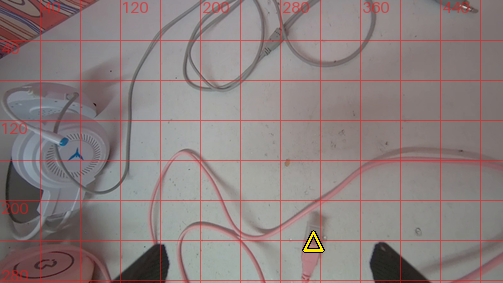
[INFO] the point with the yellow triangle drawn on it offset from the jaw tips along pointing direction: 7.3 centimeters
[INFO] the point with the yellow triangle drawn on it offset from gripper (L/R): 4.3 centimeters right
